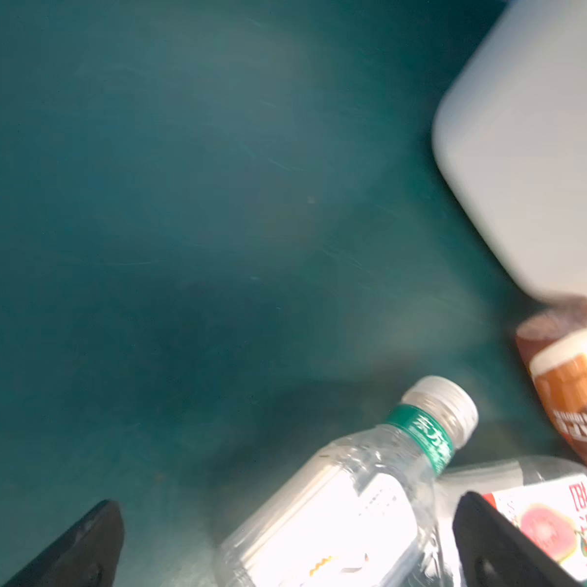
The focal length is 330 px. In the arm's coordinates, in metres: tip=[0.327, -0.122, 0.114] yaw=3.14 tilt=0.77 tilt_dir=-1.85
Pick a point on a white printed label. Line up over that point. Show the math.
White printed label: at (553, 508)
Going straight down, the gripper lands at: (237, 453)
Error right in the image ~ 0.178 m
Error up in the image ~ -0.030 m
Image right, in the arm's axes = (cos(yaw), sin(yaw)) = (cos(3.14), sin(3.14)) = (-1.000, 0.002)
Image up, in the arm's axes = (-sin(yaw), cos(yaw)) = (-0.002, -1.000)
Move = error right * image right + error up * image up = 0.178 * (-1.000, 0.002) + (-0.030) * (-0.002, -1.000) = (-0.178, 0.030) m
Target = tip + move = (0.327, -0.122) + (-0.178, 0.030) = (0.149, -0.092) m
Length of the move = sqrt((-0.178)**2 + 0.030**2) = 0.181 m
Lined up already (within 0.02 m)? 0.181 >= 0.02, so no
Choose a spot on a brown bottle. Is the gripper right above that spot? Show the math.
Brown bottle: at (573, 343)
Going straight down, the gripper lands at: (237, 453)
Error right in the image ~ 0.209 m
Error up in the image ~ 0.059 m
Image right, in the arm's axes = (cos(yaw), sin(yaw)) = (cos(3.14), sin(3.14)) = (-1.000, 0.002)
Image up, in the arm's axes = (-sin(yaw), cos(yaw)) = (-0.002, -1.000)
Move = error right * image right + error up * image up = 0.209 * (-1.000, 0.002) + 0.059 * (-0.002, -1.000) = (-0.209, -0.059) m
Target = tip + move = (0.327, -0.122) + (-0.209, -0.059) = (0.118, -0.181) m
Length of the move = sqrt((-0.209)**2 + (-0.059)**2) = 0.217 m
Lined up (within 0.02 m)? 0.217 >= 0.02, so no
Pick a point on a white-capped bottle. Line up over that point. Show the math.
White-capped bottle: at (345, 527)
Going straight down, the gripper lands at: (237, 453)
Error right in the image ~ 0.042 m
Error up in the image ~ -0.024 m
Image right, in the arm's axes = (cos(yaw), sin(yaw)) = (cos(3.14), sin(3.14)) = (-1.000, 0.002)
Image up, in the arm's axes = (-sin(yaw), cos(yaw)) = (-0.002, -1.000)
Move = error right * image right + error up * image up = 0.042 * (-1.000, 0.002) + (-0.024) * (-0.002, -1.000) = (-0.042, 0.024) m
Target = tip + move = (0.327, -0.122) + (-0.042, 0.024) = (0.285, -0.098) m
Length of the move = sqrt((-0.042)**2 + 0.024**2) = 0.048 m
Lined up already (within 0.02 m)? 0.048 >= 0.02, so no
